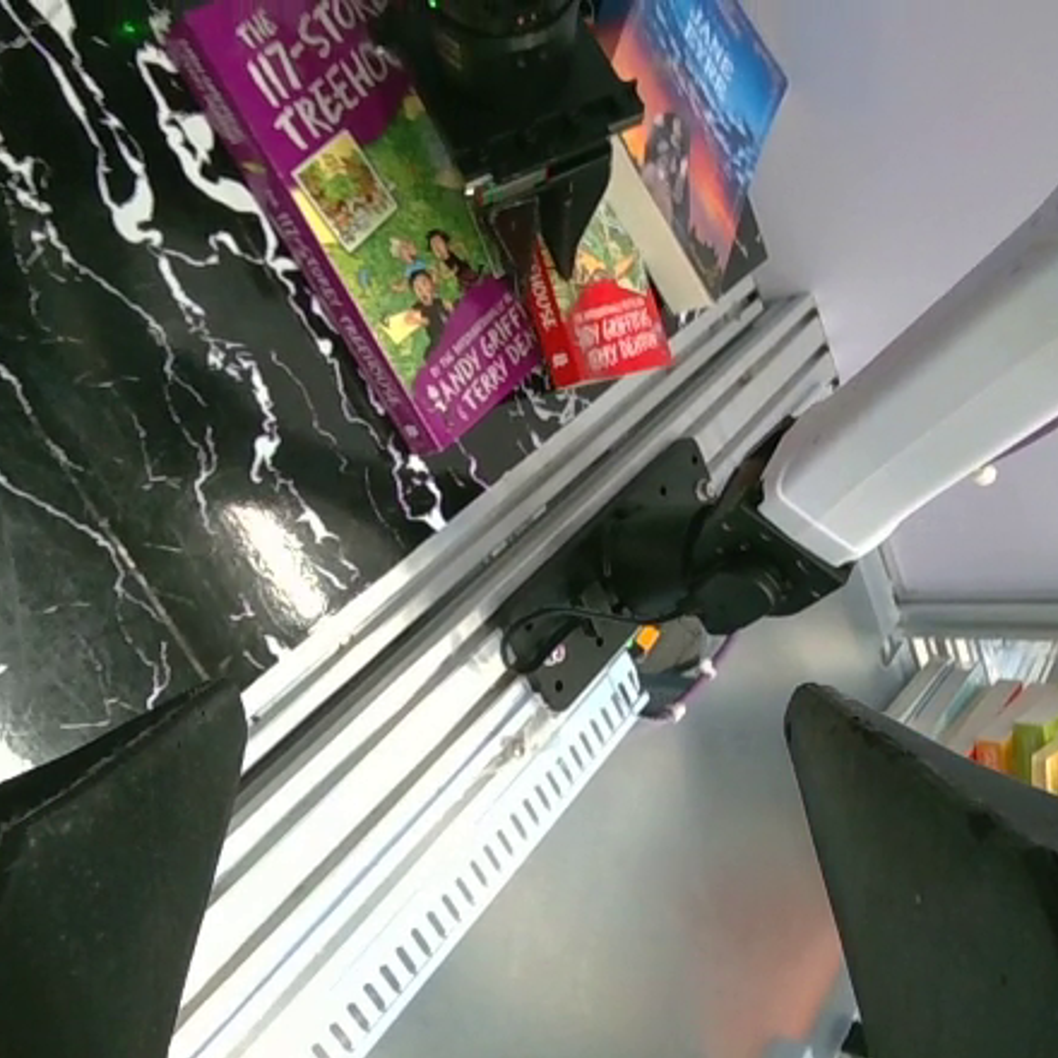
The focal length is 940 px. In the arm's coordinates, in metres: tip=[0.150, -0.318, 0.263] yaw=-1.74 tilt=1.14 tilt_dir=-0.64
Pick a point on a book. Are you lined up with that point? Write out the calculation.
Book: pixel (316, 109)
Going straight down, the gripper lands at: (15, 674)
Offset right in the picture ≈ 0.092 m
Offset up in the picture ≈ 0.234 m
Picture right, in the arm's axes = (cos(yaw), sin(yaw)) = (cos(-1.74), sin(-1.74)) = (-0.168, -0.986)
Picture up, in the arm's axes = (-sin(yaw), cos(yaw)) = (0.986, -0.168)
Move = offset right * picture right + offset up * picture up = 0.092 * (-0.168, -0.986) + 0.234 * (0.986, -0.168) = (0.215, -0.130) m
New position = tip + move = (0.150, -0.318) + (0.215, -0.130) = (0.365, -0.448) m
Length of the move = sqrt(0.215^2 + (-0.130)^2) = 0.251 m
Lined up (within 0.02 m)? 0.251 >= 0.02, so no
